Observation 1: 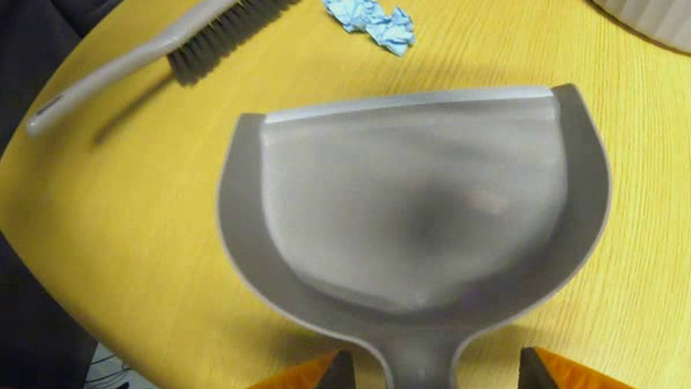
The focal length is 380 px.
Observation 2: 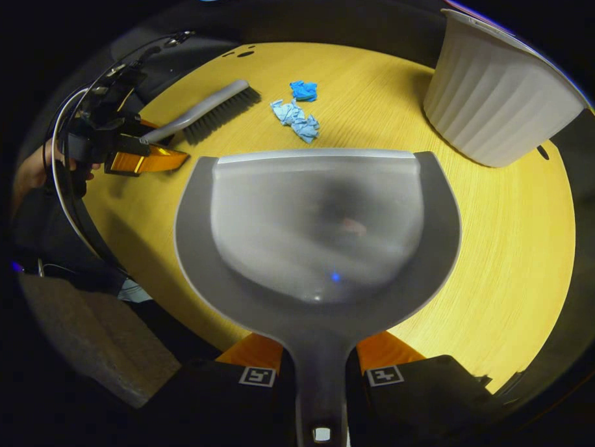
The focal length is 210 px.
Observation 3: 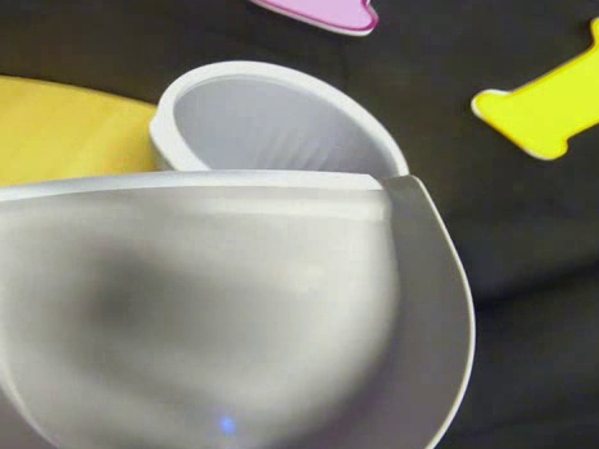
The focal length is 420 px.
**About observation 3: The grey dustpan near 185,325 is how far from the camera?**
15.3cm.

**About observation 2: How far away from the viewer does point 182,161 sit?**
26.2cm.

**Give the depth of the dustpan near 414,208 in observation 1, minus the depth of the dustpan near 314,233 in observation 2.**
3.2cm.

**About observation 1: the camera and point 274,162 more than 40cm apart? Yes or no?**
No.

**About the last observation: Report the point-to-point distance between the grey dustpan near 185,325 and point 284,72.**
35.2cm.

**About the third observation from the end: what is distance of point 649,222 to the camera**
15.7cm.

